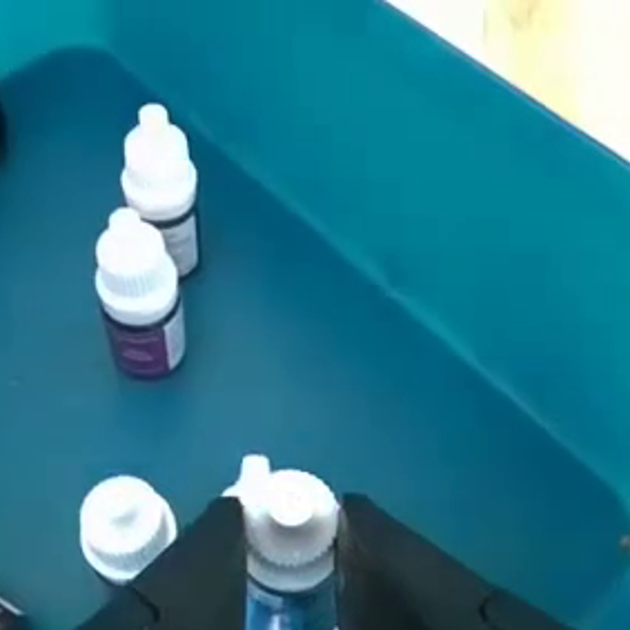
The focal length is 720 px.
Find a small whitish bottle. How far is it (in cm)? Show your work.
Position in the image: (159, 176)
Edge pixels: (126, 191), (197, 189)
Size in the image = sqrt((197 - 126)^2 + (191 - 189)^2) = 71 px
True size ≈ 1.7 cm
Depth = focal length * true size / size in the image = 720 * 1.7 / 71 = 17.2 cm
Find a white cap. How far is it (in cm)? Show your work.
Position in the image: (128, 519)
Edge pixels: (87, 557), (156, 492)
Size in the image = sqrt((156 - 87)^2 + (557 - 492)^2) = 95 px
True size ≈ 1.6 cm
Depth = focal length * true size / size in the image = 720 * 1.6 / 95 = 12.1 cm
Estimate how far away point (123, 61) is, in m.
0.236
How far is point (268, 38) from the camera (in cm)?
18.0
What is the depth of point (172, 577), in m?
0.078
